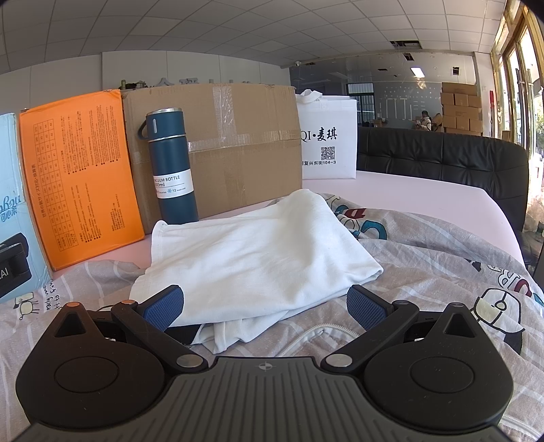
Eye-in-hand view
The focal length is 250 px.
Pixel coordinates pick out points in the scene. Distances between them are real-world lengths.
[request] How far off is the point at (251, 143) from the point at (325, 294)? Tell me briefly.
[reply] Around 406 mm, point to point.
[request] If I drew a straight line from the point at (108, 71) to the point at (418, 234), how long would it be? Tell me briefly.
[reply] About 4244 mm, straight-line.
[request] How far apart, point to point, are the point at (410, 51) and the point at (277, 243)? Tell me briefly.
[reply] Roughly 5280 mm in a straight line.
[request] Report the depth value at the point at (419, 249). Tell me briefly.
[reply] The depth is 246 mm.
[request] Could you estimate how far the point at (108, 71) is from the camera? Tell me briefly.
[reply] It's about 2762 mm away.
